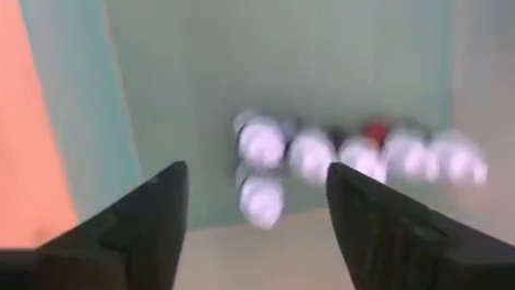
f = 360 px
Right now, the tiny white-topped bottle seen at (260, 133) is five centimetres from the gripper tips.
